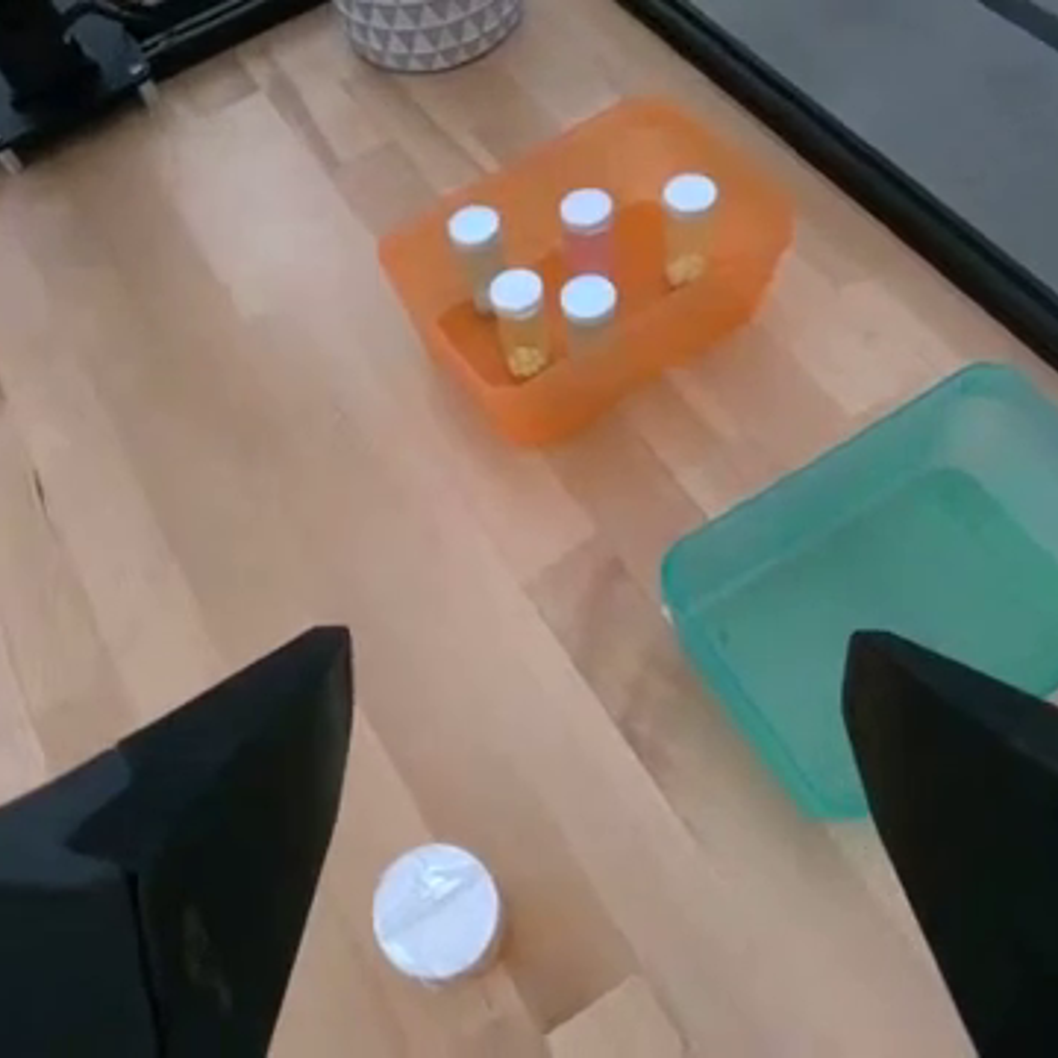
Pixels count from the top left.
(1) Suppose the image is a map with north at the bottom. Is the white-capped bottle at (471, 221) north of the white cap at (439, 900)?
Solution: no
(2) To put a marker next to the white cap at (439, 900) on the side farthest from the small bottle at (686, 189), should it go on the right or left of the white cap at (439, 900) in the photo?
Solution: left
(3) If this image were projected onto a thin screen and watched from behind the screen, would the white-capped bottle at (471, 221) appear to the left or right of the small bottle at (686, 189)?
Solution: right
